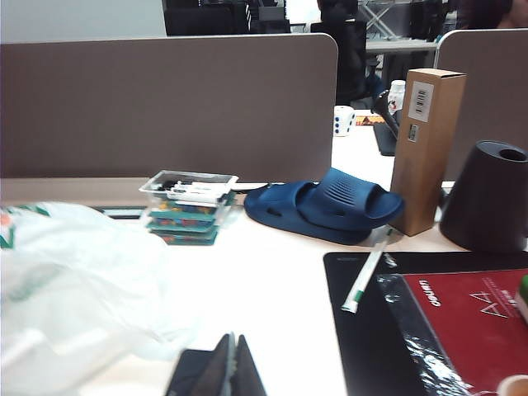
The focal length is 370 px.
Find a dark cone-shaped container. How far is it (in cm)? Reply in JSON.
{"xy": [489, 196], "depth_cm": 62.6}
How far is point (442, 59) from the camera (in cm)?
73.9
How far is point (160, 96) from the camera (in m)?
0.80
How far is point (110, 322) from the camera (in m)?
0.45
